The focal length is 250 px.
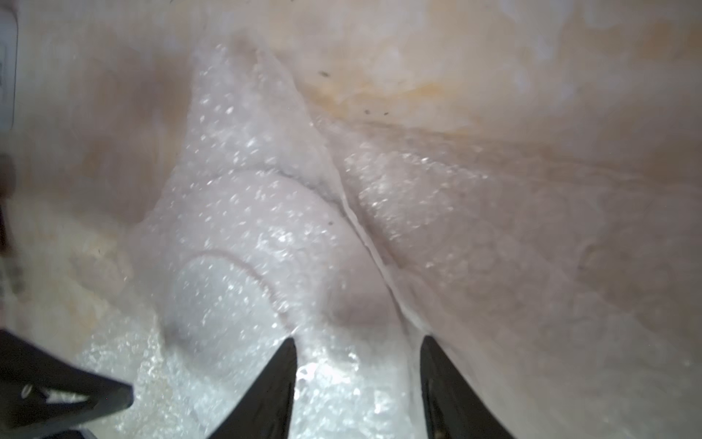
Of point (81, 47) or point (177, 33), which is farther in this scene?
point (81, 47)

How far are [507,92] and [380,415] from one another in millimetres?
148

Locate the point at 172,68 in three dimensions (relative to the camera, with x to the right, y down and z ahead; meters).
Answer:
(-0.135, -0.103, 0.185)

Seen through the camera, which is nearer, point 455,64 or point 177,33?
point 455,64

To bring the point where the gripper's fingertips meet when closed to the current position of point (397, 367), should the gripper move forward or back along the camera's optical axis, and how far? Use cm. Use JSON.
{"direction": "forward", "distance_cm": 2.2}

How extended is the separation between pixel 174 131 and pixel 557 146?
234mm

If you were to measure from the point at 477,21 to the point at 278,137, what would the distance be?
10.9cm

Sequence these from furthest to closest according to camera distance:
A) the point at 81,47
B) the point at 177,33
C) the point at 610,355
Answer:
the point at 81,47 → the point at 177,33 → the point at 610,355

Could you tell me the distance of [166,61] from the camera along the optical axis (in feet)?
0.615

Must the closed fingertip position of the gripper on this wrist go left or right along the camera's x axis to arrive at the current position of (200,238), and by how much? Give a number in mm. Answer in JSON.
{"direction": "left", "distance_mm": 95}

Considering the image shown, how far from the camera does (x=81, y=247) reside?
0.261m

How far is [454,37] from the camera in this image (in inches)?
4.36

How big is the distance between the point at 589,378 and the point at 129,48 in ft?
1.190

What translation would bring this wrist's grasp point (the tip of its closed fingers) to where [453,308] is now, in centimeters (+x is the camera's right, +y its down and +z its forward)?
(4.8, -1.0, 2.3)

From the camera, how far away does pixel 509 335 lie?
10.9 centimetres

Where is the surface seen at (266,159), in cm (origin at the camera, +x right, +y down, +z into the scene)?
(-4.9, -3.1, 14.3)

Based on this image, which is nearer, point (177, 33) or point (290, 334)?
point (290, 334)

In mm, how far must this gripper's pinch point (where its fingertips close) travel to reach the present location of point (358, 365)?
32

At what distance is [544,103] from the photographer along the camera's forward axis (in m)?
0.100

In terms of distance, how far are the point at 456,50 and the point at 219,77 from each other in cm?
14.4

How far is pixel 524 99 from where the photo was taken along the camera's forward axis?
0.335 ft

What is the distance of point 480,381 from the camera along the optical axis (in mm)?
115

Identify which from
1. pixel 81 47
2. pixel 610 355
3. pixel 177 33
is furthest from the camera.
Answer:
pixel 81 47

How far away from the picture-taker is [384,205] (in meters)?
0.126

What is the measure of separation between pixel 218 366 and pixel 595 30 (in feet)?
0.796

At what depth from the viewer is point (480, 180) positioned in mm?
109

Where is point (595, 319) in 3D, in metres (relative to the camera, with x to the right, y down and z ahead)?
(0.097, 0.038, 0.097)
